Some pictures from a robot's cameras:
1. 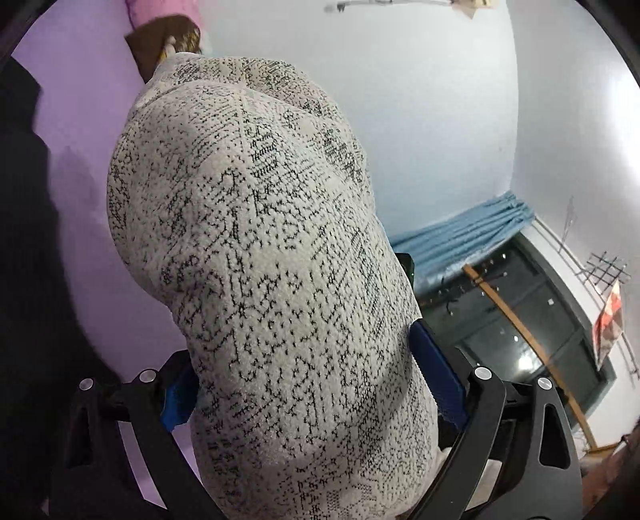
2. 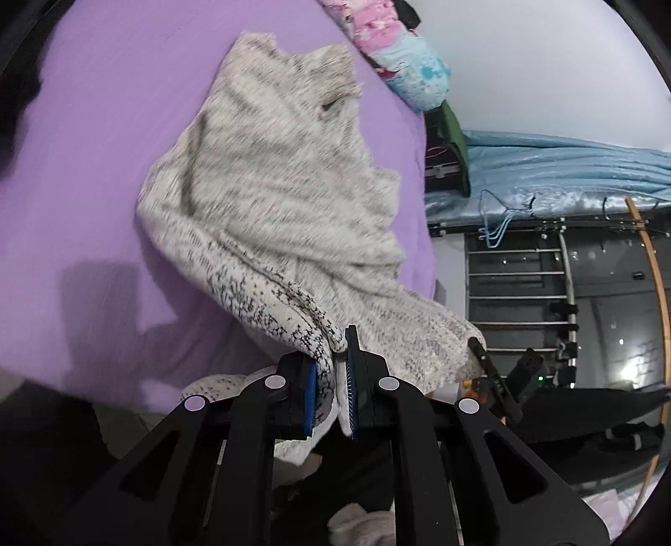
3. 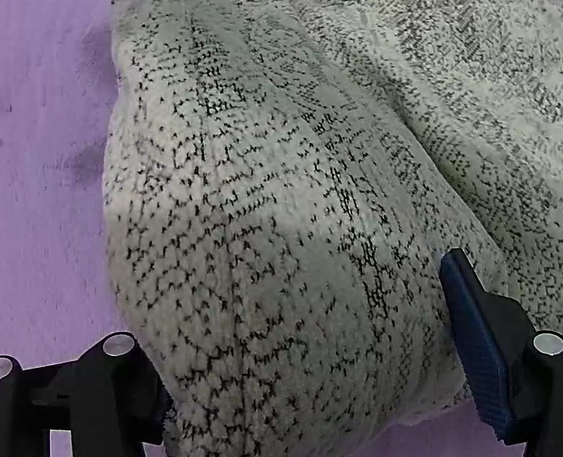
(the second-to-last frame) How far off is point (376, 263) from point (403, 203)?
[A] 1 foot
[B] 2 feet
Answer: [A]
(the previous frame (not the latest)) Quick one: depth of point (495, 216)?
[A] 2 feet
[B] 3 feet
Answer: [B]
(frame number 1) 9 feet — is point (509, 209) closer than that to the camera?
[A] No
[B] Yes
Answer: [B]
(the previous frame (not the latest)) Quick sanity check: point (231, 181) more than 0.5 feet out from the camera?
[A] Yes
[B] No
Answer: [A]
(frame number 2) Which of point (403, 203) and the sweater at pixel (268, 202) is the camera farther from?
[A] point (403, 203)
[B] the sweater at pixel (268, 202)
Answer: [A]
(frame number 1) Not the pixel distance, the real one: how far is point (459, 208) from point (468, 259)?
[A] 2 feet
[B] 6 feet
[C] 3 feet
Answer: [A]
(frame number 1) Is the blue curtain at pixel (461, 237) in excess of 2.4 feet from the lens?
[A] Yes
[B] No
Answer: [A]
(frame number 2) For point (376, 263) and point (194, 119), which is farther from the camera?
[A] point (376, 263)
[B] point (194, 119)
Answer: [A]
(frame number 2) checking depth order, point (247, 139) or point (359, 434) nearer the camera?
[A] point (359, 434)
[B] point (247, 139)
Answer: [A]
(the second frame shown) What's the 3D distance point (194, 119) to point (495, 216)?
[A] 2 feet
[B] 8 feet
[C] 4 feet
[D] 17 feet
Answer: [C]
